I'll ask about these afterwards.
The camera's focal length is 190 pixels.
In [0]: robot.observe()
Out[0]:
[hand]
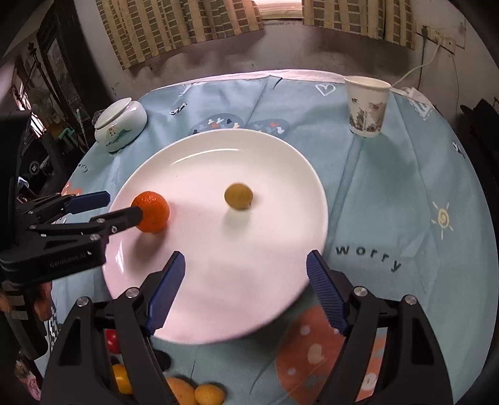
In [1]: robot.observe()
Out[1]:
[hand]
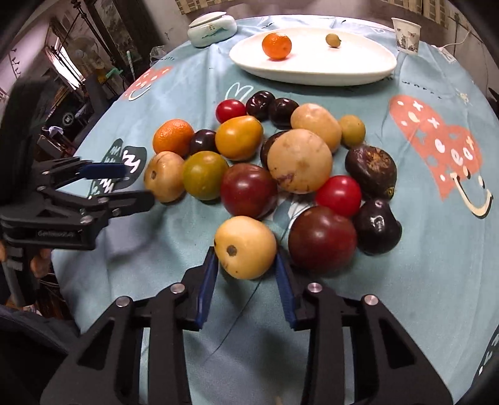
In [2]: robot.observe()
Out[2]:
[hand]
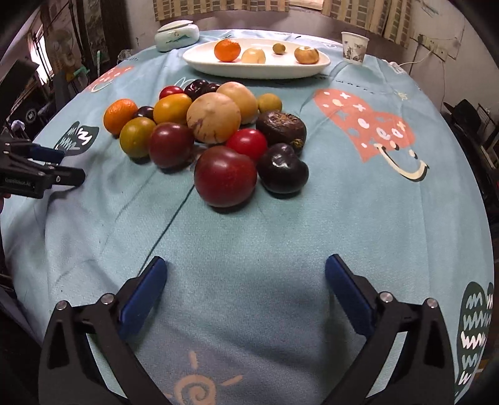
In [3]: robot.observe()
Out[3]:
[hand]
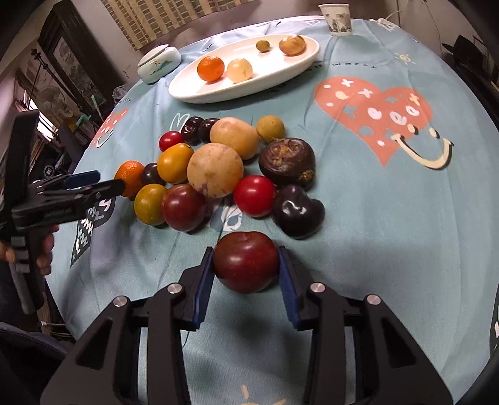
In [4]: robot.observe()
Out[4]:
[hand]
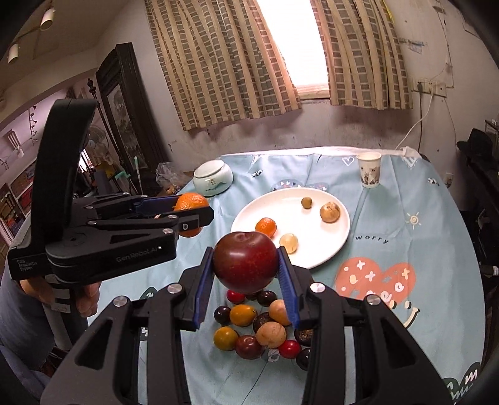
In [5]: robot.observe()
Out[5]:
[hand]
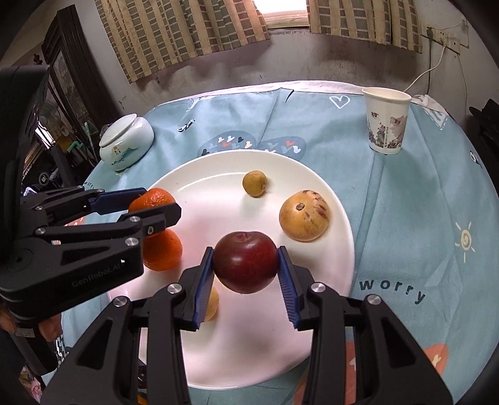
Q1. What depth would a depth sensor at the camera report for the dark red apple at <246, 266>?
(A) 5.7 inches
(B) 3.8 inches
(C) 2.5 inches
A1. (B)

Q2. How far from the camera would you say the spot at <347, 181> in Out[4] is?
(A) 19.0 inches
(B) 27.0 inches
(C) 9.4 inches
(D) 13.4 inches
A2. (A)

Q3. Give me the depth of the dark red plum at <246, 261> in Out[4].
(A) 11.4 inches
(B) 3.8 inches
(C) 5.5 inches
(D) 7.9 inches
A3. (B)

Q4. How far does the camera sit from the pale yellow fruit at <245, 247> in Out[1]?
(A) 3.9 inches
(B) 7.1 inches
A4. (A)

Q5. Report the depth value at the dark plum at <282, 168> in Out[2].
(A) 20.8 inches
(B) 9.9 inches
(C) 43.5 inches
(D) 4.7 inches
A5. (D)

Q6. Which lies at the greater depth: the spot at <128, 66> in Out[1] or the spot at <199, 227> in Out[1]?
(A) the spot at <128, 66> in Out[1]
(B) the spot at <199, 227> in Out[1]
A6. (A)

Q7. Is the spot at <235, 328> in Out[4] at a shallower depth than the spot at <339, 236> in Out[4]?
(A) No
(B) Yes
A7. (B)

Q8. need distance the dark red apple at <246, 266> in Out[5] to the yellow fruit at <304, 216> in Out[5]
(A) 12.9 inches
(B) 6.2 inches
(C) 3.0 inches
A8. (C)

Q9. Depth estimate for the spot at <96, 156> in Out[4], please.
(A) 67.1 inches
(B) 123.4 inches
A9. (A)

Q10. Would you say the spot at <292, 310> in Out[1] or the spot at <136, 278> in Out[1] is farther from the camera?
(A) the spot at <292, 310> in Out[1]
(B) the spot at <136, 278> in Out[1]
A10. (B)

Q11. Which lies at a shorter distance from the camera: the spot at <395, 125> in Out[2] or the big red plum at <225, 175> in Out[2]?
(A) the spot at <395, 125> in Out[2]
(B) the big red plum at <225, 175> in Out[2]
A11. (B)

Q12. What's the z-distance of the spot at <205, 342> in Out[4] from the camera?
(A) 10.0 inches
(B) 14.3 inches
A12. (A)

